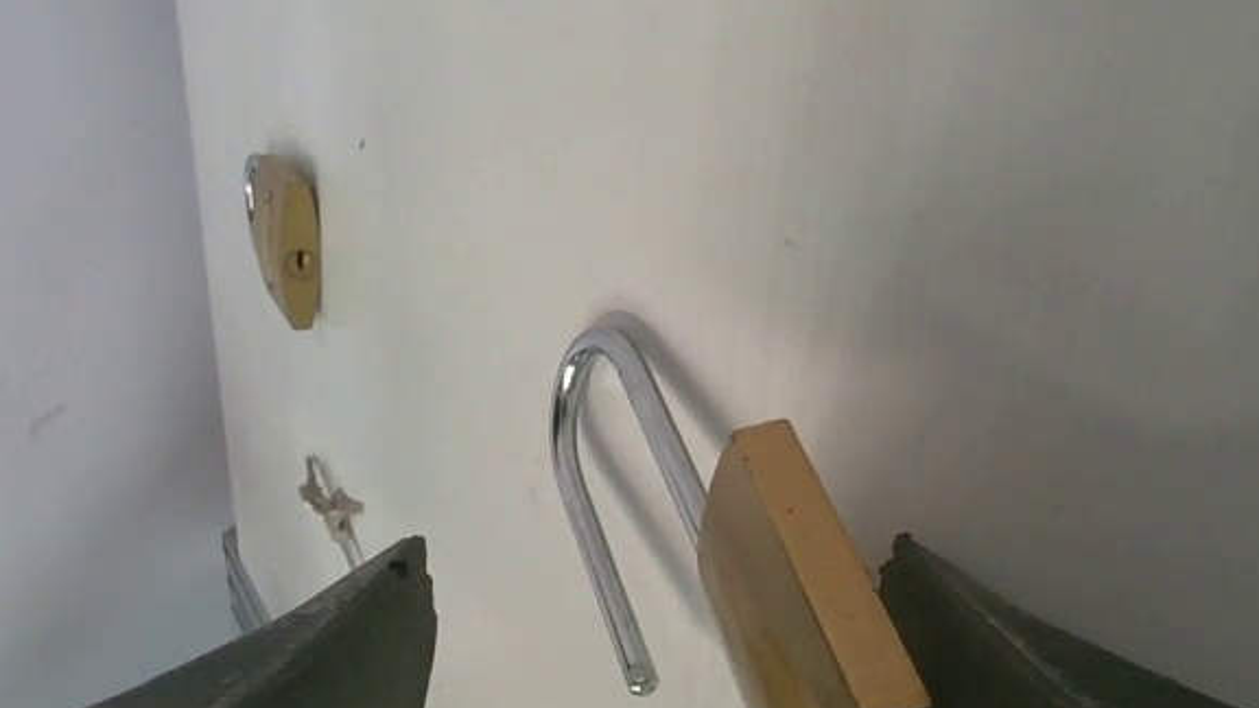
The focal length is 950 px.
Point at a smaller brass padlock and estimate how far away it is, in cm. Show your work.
Location: (278, 195)
Endpoints: (274, 157), (299, 328)
Apparent size = sqrt((299 - 274)**2 + (328 - 157)**2) = 173 px
True size ~ 7.7 cm
Depth = focal length * true size / apparent size = 950 * 7.7 / 173 = 42.3 cm
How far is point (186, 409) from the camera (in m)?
0.774
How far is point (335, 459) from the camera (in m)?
0.455
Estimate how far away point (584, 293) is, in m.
0.228
